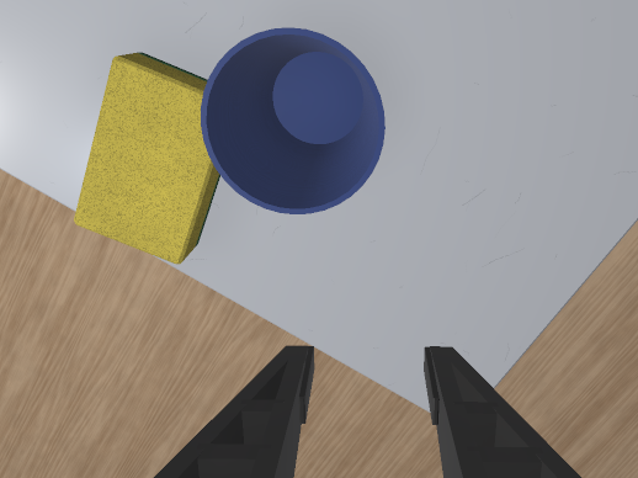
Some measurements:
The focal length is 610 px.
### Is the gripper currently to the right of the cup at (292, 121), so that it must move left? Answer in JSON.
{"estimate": true}

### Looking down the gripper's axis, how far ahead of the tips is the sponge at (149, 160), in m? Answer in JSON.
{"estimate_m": 0.272}

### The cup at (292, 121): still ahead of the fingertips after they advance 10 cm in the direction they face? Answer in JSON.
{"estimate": true}

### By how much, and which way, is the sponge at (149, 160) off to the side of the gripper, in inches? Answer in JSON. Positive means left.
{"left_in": 5.3}

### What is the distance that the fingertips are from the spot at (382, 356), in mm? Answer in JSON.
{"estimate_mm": 352}

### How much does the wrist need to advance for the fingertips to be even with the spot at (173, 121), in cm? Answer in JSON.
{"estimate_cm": 27.0}

